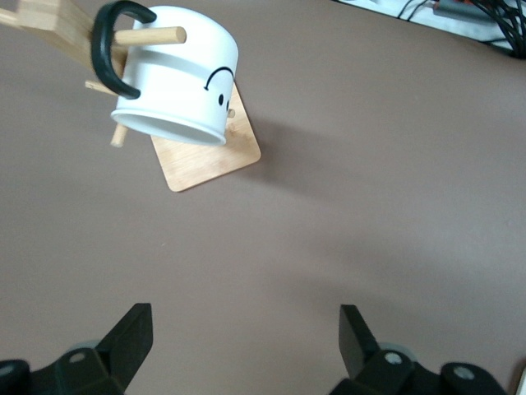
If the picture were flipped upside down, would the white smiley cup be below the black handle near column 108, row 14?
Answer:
No
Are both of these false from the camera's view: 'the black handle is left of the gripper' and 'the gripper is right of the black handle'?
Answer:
No
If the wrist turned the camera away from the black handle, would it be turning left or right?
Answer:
Right
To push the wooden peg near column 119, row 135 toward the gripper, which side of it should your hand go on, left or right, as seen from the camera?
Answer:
Left
